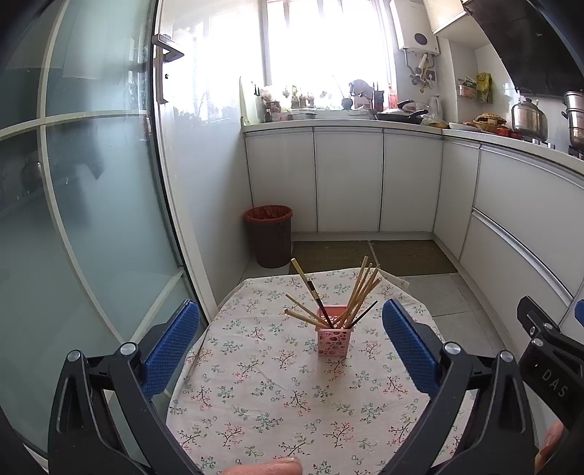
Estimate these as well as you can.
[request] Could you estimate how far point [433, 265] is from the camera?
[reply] 114.5 cm from the camera.
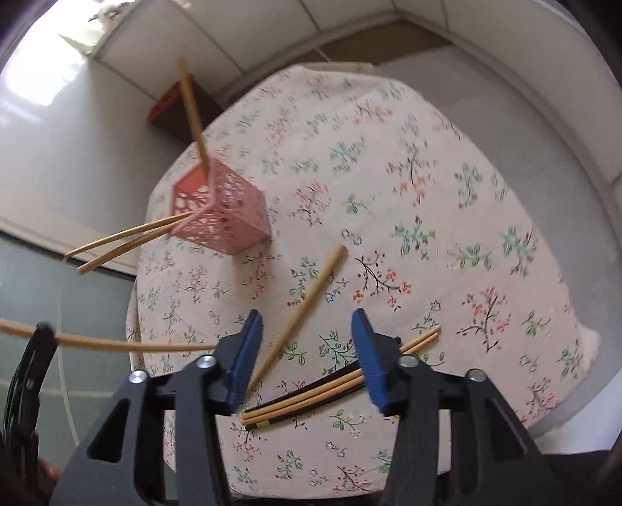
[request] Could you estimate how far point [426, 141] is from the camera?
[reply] 22.6 cm from the camera.
